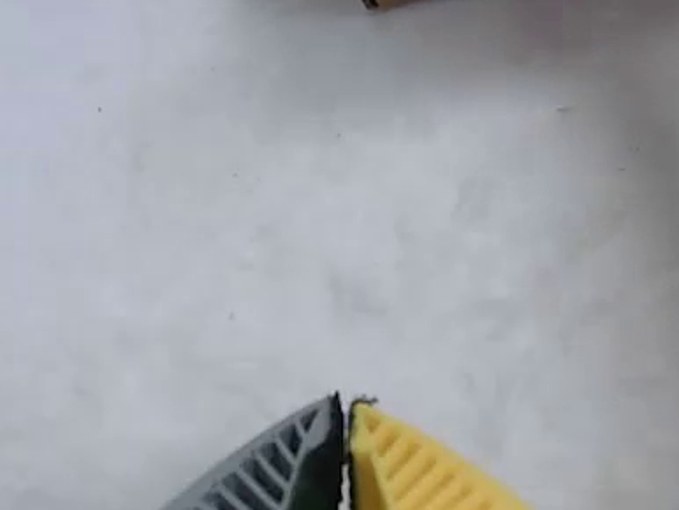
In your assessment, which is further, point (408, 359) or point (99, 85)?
point (99, 85)

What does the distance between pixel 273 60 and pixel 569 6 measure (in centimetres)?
7.7

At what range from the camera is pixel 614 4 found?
195mm

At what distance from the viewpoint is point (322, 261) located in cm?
18.4

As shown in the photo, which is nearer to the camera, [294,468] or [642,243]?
[294,468]

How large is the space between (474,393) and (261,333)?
0.165 ft

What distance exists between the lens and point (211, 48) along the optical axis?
221 mm

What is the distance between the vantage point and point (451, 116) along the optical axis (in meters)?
0.193

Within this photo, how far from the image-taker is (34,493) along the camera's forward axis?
0.582ft

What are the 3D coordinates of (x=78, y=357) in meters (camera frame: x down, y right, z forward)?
(0.024, -0.061, 0.189)

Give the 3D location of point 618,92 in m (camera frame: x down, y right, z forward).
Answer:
(-0.038, 0.065, 0.185)

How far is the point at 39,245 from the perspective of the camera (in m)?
0.206

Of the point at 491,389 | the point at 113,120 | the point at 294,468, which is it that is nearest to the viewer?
the point at 294,468

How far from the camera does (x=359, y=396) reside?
0.552 feet

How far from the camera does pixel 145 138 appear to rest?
0.213 meters

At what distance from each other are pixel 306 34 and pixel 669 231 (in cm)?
10.7

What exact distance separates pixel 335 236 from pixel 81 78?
0.092m

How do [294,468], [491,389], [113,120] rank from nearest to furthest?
1. [294,468]
2. [491,389]
3. [113,120]

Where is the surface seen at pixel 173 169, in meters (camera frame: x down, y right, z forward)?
(-0.021, -0.042, 0.206)

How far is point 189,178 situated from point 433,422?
8.9 cm

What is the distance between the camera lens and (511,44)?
19.8 centimetres

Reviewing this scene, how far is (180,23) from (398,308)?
108 millimetres

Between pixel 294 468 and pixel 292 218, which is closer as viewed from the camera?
pixel 294 468
